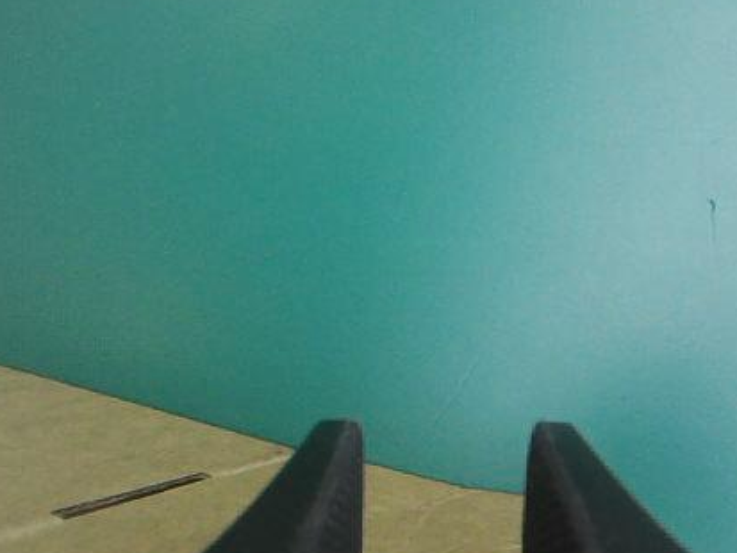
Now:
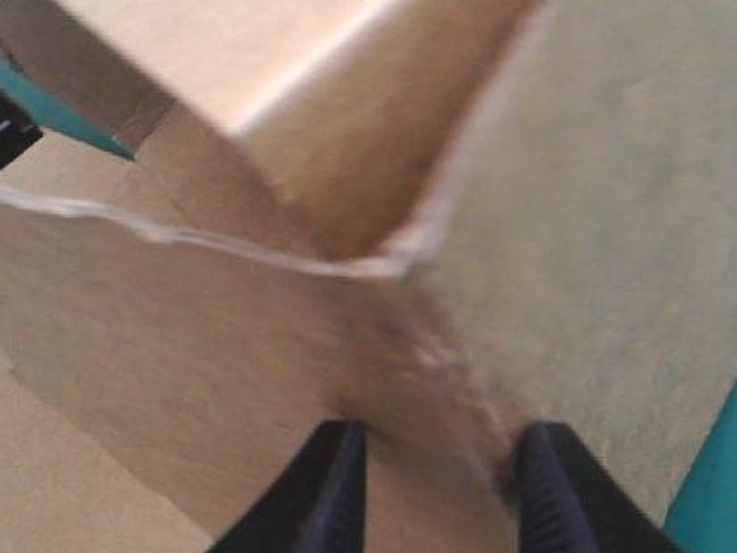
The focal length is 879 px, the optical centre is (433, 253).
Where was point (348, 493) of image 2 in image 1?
on the gripper
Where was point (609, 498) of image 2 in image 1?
on the gripper
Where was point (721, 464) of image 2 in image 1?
out of view
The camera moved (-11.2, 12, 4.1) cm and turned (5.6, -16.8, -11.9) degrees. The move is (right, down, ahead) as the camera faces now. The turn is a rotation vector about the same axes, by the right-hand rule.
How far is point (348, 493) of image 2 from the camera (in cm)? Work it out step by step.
Match in image 1: it moves with the camera, so can't triangulate
Depth by eye ≈ 10.1 cm
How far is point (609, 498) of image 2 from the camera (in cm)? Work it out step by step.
Match in image 1: it moves with the camera, so can't triangulate
Depth by eye ≈ 9.7 cm
